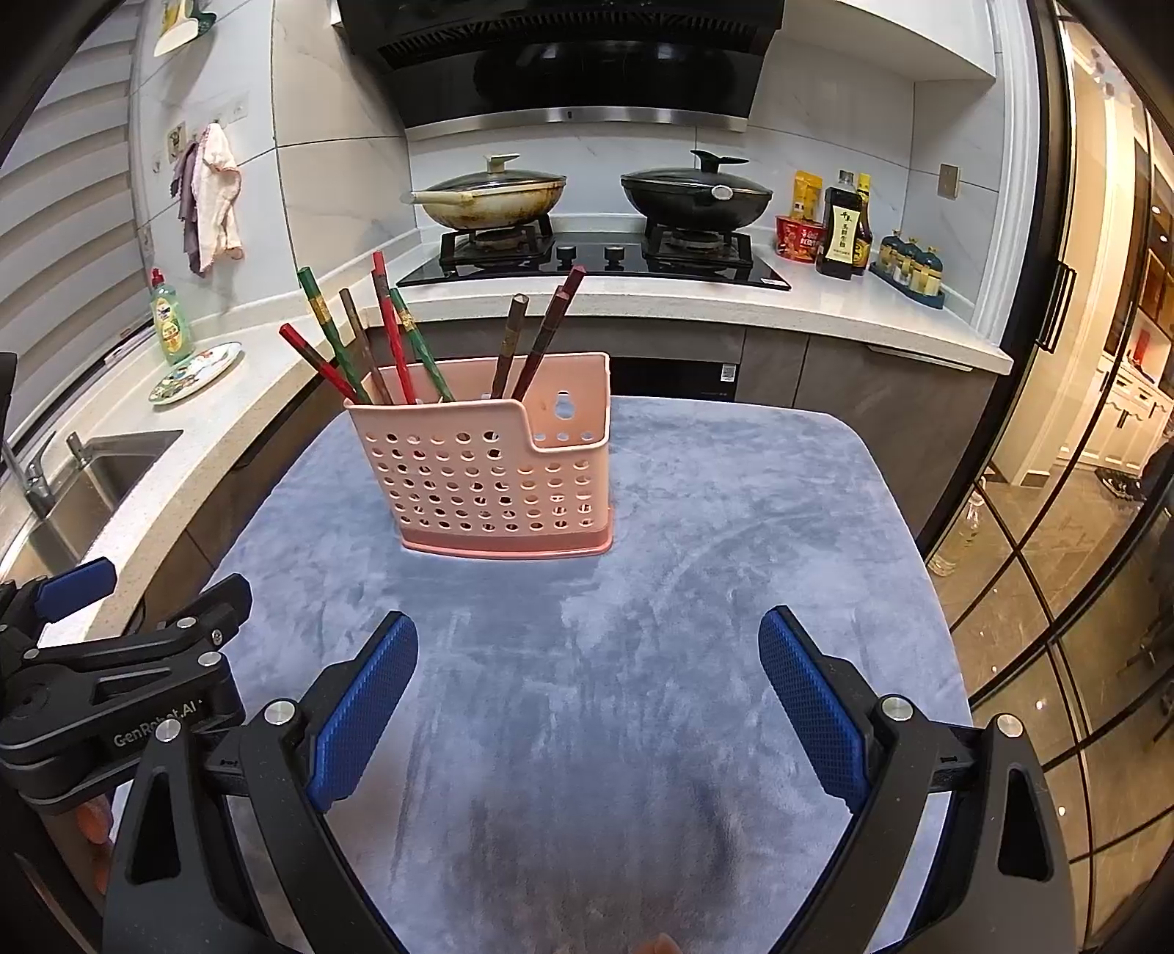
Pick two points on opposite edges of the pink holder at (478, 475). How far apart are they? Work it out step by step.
Physical size ≈ 15.8 cm
Edges: (476, 358), (485, 557)
Apparent size = √((485 − 476)² + (557 − 358)²) = 199 px
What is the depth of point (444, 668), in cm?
28.8
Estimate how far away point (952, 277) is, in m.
0.765
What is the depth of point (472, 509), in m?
0.331
